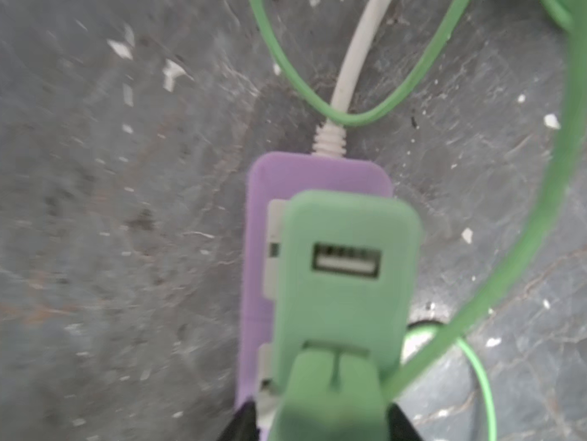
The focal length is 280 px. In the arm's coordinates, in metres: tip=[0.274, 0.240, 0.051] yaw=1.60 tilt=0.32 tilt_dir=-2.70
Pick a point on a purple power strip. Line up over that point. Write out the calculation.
Purple power strip: at (278, 173)
Where the gripper would land: (331, 347)
Gap right in the image ≈ -0.015 m
Gap up in the image ≈ 0.074 m
Image right, in the arm's axes = (cos(yaw), sin(yaw)) = (cos(1.60), sin(1.60)) = (-0.029, 1.000)
Image up, in the arm's axes = (-sin(yaw), cos(yaw)) = (-1.000, -0.029)
Move = gap right * image right + gap up * image up = -0.015 * (-0.029, 1.000) + 0.074 * (-1.000, -0.029) = (-0.074, -0.017) m
New position = tip + move = (0.274, 0.240) + (-0.074, -0.017) = (0.200, 0.223) m
Distance to move = sqrt((-0.074)^2 + (-0.017)^2) = 0.076 m
Lined up before the move (within 0.02 m)? 0.076 >= 0.02, so no
